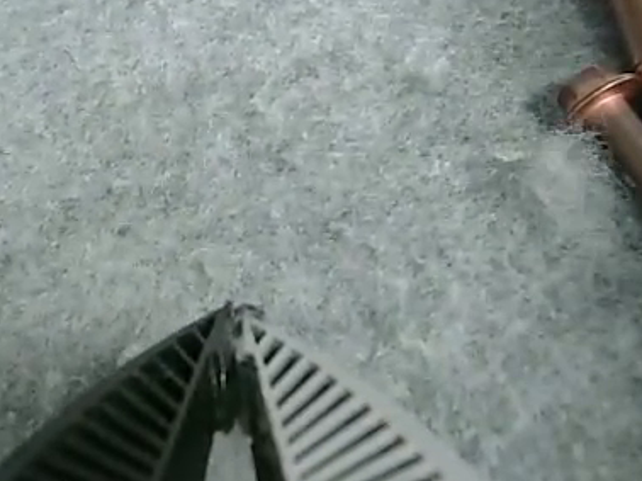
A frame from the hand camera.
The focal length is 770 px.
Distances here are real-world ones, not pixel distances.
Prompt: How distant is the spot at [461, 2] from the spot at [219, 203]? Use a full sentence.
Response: The distance separating the spot at [219, 203] and the spot at [461, 2] is roughly 9.3 cm.

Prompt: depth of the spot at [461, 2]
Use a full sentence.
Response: The distance between the lens and the spot at [461, 2] is 22.9 cm.

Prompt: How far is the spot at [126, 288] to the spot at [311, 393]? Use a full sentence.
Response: The Euclidean distance from the spot at [126, 288] to the spot at [311, 393] measures 11.0 cm.

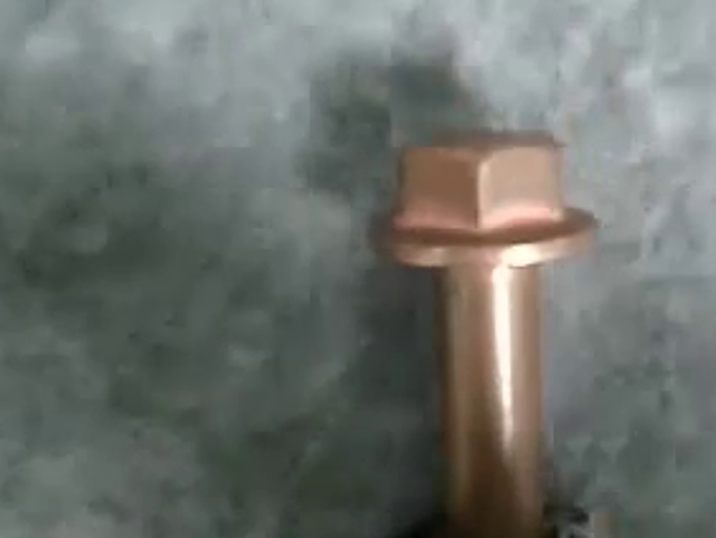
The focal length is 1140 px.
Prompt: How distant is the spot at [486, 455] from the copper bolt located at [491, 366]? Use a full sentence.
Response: The distance separating the copper bolt located at [491, 366] and the spot at [486, 455] is roughly 0.9 cm.

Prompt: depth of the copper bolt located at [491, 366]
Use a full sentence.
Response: The distance between the lens and the copper bolt located at [491, 366] is 10.3 cm.

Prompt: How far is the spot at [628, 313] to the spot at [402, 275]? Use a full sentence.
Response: The Euclidean distance from the spot at [628, 313] to the spot at [402, 275] measures 2.4 cm.

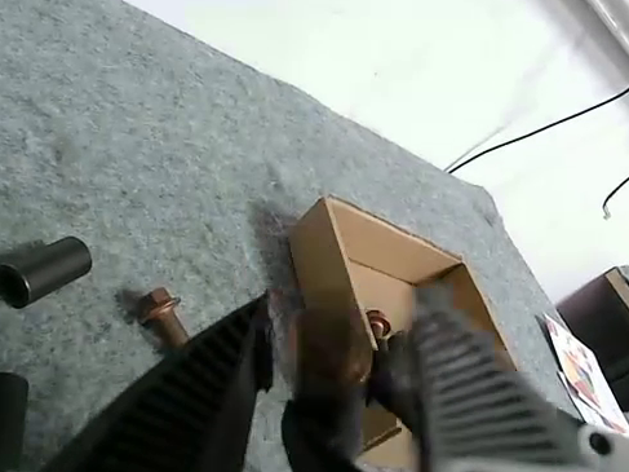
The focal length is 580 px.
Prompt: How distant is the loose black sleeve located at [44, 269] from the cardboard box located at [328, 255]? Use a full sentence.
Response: The distance separating the cardboard box located at [328, 255] and the loose black sleeve located at [44, 269] is roughly 16.1 cm.

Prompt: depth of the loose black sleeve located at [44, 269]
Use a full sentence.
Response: The distance between the lens and the loose black sleeve located at [44, 269] is 22.0 cm.

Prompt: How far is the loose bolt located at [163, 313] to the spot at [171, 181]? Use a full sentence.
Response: The Euclidean distance from the loose bolt located at [163, 313] to the spot at [171, 181] measures 10.3 cm.

